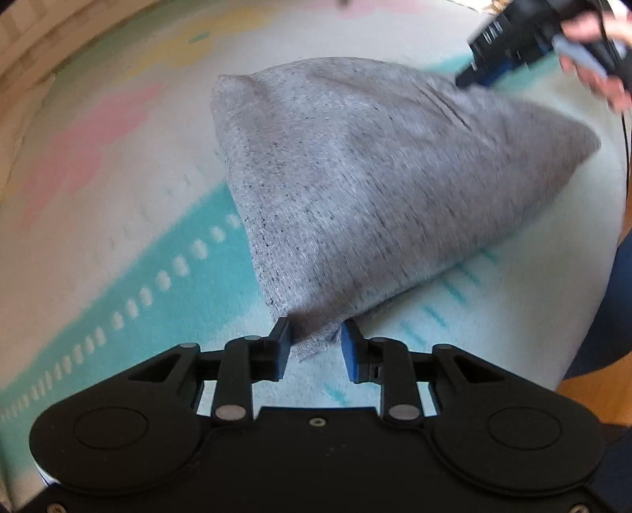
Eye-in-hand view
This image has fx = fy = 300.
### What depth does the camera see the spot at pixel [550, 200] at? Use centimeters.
Around 18 cm

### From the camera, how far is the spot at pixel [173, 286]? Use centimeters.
Around 18 cm

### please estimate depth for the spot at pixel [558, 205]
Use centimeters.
Around 18 cm

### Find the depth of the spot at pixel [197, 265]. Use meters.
Around 0.19 m

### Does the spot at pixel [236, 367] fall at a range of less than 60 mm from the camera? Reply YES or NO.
NO

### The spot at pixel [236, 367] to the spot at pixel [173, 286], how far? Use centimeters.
Around 13 cm

